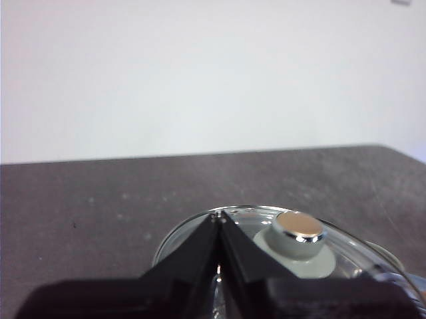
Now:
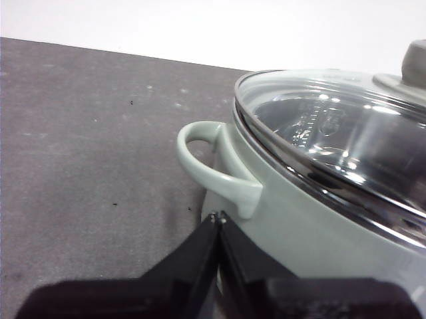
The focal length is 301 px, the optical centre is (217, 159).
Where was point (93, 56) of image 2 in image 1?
[33, 172]
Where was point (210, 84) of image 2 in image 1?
[150, 182]
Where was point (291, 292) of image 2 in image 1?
on the gripper
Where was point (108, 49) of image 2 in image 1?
[48, 160]
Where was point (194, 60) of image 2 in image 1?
[133, 155]
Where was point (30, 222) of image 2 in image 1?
out of view
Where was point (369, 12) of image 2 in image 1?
[279, 95]
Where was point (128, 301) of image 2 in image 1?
on the gripper
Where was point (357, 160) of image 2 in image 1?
hidden
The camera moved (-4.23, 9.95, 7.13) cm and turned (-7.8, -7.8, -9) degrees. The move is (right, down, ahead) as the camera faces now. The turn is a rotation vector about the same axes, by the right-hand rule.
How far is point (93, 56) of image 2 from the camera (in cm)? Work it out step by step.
Same point in image 1: (33, 172)
Lens distortion: small
Corrected for the turn = (33, 172) rotated by (7.8, 7.8, 9) degrees = (87, 107)
Disparity in y = 107 - 56 = 51 px
Pixels from centre = 107 - 159 = -52 px
Depth = (focal length * move down - pixels from centre * move ahead) / disparity = (301 * 9.95 - (-52) * 7.13) / 51 = (2994.95 - (-370.76)) / 51 = 3365.71 / 51 = 66.0 cm
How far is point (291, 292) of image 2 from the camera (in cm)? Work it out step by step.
Same point in image 1: it moves with the camera, so can't triangulate
Depth by eye ≈ 5.4 cm
